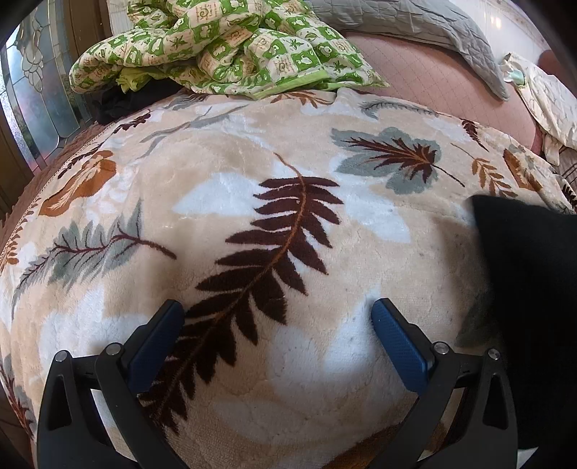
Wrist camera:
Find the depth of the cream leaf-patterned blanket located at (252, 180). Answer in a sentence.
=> In camera coordinates, the cream leaf-patterned blanket located at (252, 180) has a depth of 15.4 cm.
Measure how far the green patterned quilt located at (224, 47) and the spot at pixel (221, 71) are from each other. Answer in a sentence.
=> The estimated distance from the spot at pixel (221, 71) to the green patterned quilt located at (224, 47) is 4.9 cm.
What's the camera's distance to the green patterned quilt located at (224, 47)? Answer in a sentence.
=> The camera depth at the green patterned quilt located at (224, 47) is 26.8 cm.
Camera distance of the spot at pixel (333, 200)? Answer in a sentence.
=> The spot at pixel (333, 200) appears at a camera distance of 15.2 cm.
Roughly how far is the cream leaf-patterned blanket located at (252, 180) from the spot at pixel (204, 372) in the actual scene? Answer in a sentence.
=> The direct distance between the cream leaf-patterned blanket located at (252, 180) and the spot at pixel (204, 372) works out to 12.5 cm.
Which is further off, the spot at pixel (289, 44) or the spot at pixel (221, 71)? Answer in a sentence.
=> From the camera's viewpoint, the farther of the spot at pixel (289, 44) and the spot at pixel (221, 71) is the spot at pixel (221, 71).
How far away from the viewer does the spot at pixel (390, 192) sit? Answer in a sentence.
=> The picture puts the spot at pixel (390, 192) at a depth of 15.8 cm.
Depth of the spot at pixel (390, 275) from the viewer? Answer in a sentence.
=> The distance between the lens and the spot at pixel (390, 275) is 11.5 cm.
